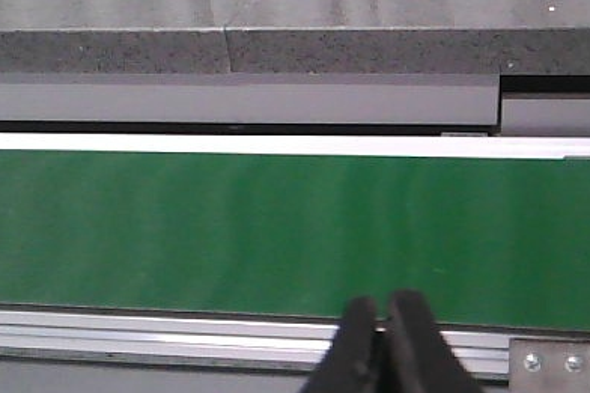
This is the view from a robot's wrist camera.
How far ahead of your fingertips is the bracket seen at [551, 371], counting only the way the gripper faces, in centimeters? Digits only.

14.6

Give me the in-plane correction for aiming the gripper at the bracket seen at [551, 371]. Use centimeters.

right 6.4, then down 11.4

